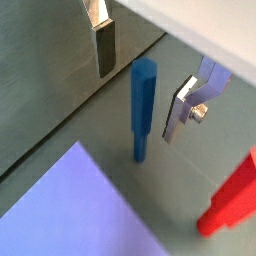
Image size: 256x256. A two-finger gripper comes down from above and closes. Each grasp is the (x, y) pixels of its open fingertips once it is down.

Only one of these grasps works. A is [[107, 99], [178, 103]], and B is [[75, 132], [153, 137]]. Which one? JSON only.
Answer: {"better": "A", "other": "slips"}

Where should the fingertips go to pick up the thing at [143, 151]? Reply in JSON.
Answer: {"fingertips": [[119, 103], [165, 106]]}

